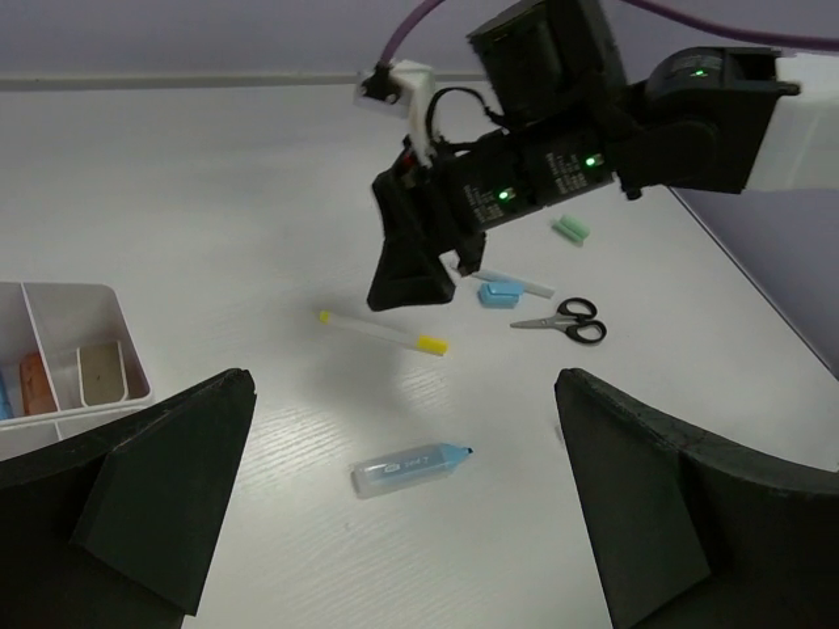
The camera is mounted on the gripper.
(1) If I drag the tan block @ (98, 372) straight away from the blue capsule @ (410, 468), which way does it move in the image, right or left?
A. right
B. left
Solution: B.
(2) For the quickest grab of the tan block @ (98, 372), should the gripper parked at the right or left edge of the picture be used?
A. right
B. left
Solution: B.
(3) Starting at the middle of the photo, does the path to the box @ (101, 309) head towards or away from the right border?
A. away from
B. towards
Solution: A.
